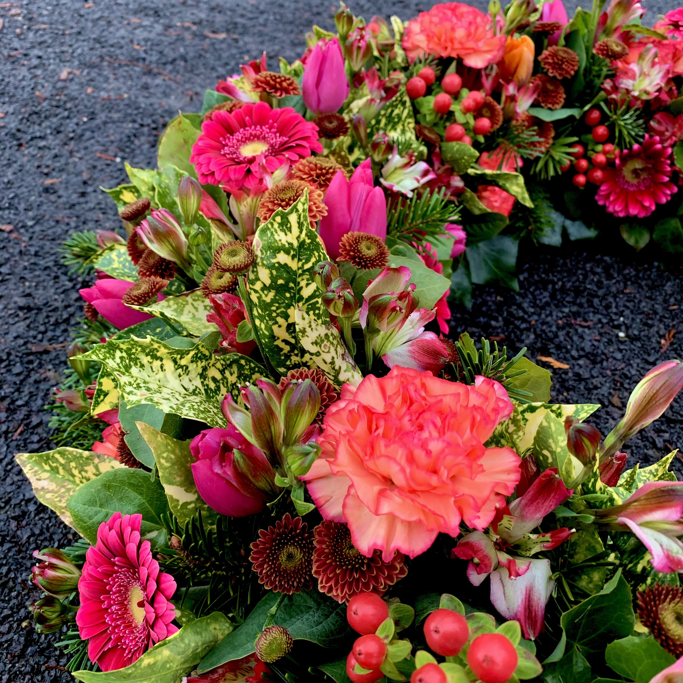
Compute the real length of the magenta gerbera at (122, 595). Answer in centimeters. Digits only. 6.3
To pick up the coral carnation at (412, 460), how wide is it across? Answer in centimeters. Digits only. 7.5
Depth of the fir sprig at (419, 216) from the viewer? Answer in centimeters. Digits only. 49.4
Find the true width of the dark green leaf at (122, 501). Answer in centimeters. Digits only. 3.6
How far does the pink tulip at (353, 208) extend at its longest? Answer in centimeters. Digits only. 5.1
